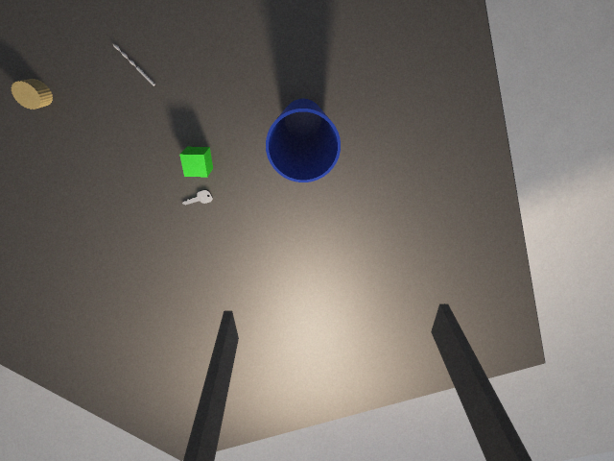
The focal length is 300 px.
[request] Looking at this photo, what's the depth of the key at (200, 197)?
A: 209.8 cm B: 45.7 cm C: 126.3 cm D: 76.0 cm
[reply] B
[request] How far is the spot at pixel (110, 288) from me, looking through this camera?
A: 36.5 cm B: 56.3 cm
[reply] B
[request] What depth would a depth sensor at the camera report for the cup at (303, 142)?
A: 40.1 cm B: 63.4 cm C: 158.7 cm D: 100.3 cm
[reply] A
